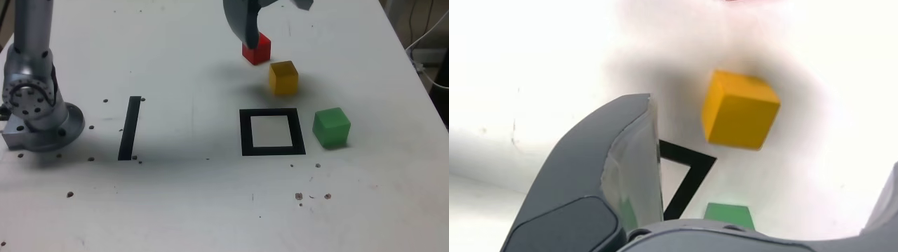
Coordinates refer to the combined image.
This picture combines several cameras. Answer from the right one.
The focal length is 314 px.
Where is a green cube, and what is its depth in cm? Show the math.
Pixel: (728, 214)
Opposite edges: (706, 208), (752, 218)
Size in pixels = √((752 - 706)² + (218 - 208)²) = 47 px
Physical size ≈ 4.4 cm
Distance from the camera = focal length · physical size / size in pixels = 314 · 4.4 / 47 = 29.4 cm
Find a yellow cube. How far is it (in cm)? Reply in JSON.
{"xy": [741, 111], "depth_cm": 20.7}
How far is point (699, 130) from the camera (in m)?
0.263
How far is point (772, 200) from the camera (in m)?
0.305
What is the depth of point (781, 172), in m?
0.285
